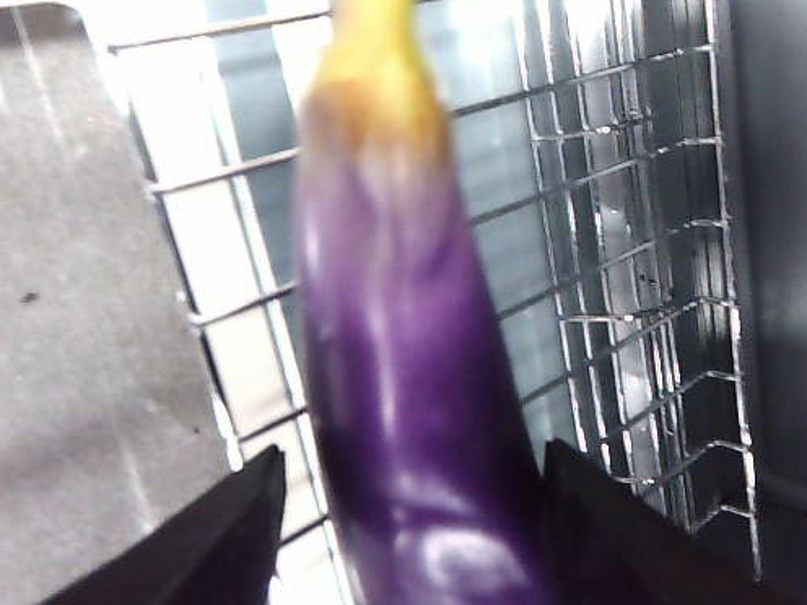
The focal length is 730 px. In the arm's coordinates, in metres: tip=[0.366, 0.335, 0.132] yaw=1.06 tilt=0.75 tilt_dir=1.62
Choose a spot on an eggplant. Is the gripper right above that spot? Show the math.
Eggplant: pixel (417, 391)
Spot straight below the gripper: (419, 466)
Error right in the picture: about -0.008 m
Error up in the picture: about 0.014 m
Picture right, in the arm's axes = (cos(yaw), sin(yaw)) = (cos(1.06), sin(1.06)) = (0.489, 0.872)
Picture up, in the arm's axes = (-sin(yaw), cos(yaw)) = (-0.872, 0.489)
Move = error right * picture right + error up * picture up = -0.008 * (0.489, 0.872) + 0.014 * (-0.872, 0.489) = (-0.016, 0.000) m
New position = tip + move = (0.366, 0.335) + (-0.016, 0.000) = (0.350, 0.335) m
Length of the move = sqrt((-0.016)^2 + 0.000^2) = 0.016 m
Lined up (within 0.02 m)? 0.016 < 0.02, so yes
